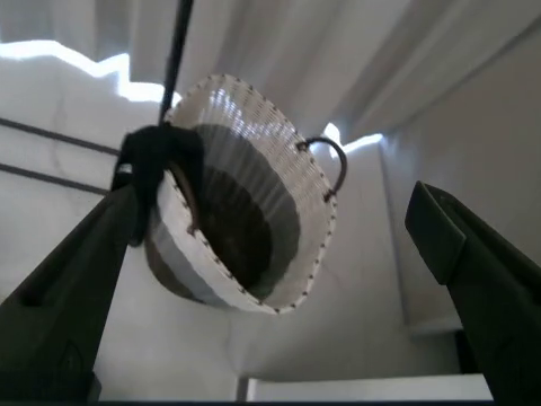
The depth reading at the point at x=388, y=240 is 1.383 m.
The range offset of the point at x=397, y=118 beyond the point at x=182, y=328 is 0.469 m.
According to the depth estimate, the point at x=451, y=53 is 1.151 m from the camera.
